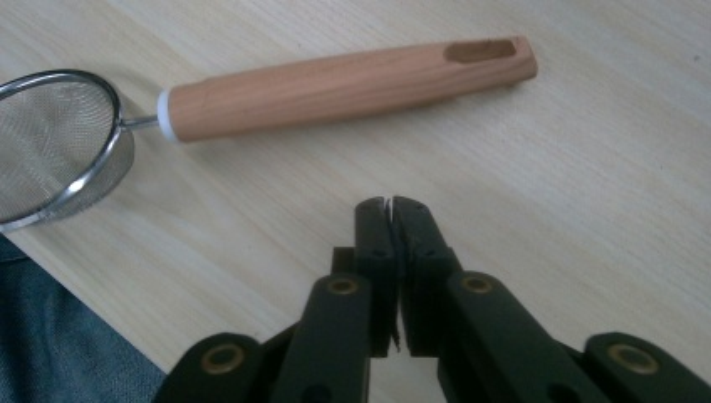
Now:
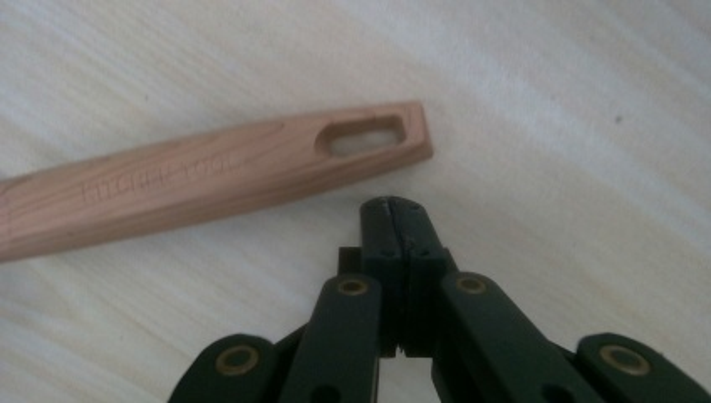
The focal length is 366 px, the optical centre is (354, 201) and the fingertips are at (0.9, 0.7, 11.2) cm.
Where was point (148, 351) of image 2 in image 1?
[271, 260]
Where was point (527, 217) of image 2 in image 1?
[616, 142]
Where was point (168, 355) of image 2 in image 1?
[288, 264]
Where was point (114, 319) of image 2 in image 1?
[246, 229]
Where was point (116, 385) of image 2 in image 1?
[239, 291]
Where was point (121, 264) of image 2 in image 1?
[258, 180]
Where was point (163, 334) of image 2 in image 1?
[286, 245]
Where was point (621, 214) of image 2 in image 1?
[703, 141]
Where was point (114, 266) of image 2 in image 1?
[252, 182]
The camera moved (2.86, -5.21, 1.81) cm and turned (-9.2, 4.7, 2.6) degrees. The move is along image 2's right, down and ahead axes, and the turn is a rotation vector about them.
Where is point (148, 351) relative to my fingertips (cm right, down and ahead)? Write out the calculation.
In image 1: (271, 260)
Lens distortion: small
Without the rotation = (271, 260) rotated by (9.2, -4.7, -2.6) degrees = (242, 206)
Shift in y = 206 - 351 = -145 px
Pixels from centre = 206 - 201 = 5 px
Depth = (focal length * move down - pixels from centre * move ahead) / shift = (366 * (-5.21) - 5 * 1.81) / (-145) = (-1906.86 - 9.05) / (-145) = -1915.91 / (-145) = 13.2 cm
Right of the camera = (x - centre x) * depth / focal length = (148 - 354) * 13.2 / 366 = -7.4 cm
Down from the camera = (y - centre y) * depth / focal length = (351 - 201) * 13.2 / 366 = 5.4 cm
From the fingertips = (right, down, depth) - fingertips = (-7.4, 5.4, 13.2) - (0.9, 0.7, 11.2) = (-8.3, 4.7, 2.0) cm
Would closing now pinch that exact spot? no
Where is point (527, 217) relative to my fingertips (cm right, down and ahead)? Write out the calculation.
In image 1: (616, 142)
Lens distortion: small
Without the rotation = (616, 142) rotated by (9.2, -4.7, -2.6) degrees = (578, 73)
Shift in y = 73 - 217 = -144 px
Pixels from centre = 73 - 201 = -128 px
Depth = (focal length * move down - pixels from centre * move ahead) / shift = (366 * (-5.21) - (-128) * 1.81) / (-144) = (-1906.86 - (-231.68)) / (-144) = -1675.18 / (-144) = 11.6 cm
Right of the camera = (x - centre x) * depth / focal length = (527 - 354) * 11.6 / 366 = 5.5 cm
Down from the camera = (y - centre y) * depth / focal length = (217 - 201) * 11.6 / 366 = 0.5 cm
From the fingertips = (right, down, depth) - fingertips = (5.5, 0.5, 11.6) - (0.9, 0.7, 11.2) = (4.6, -0.2, 0.4) cm
Would closing now pinch that exact spot? maybe
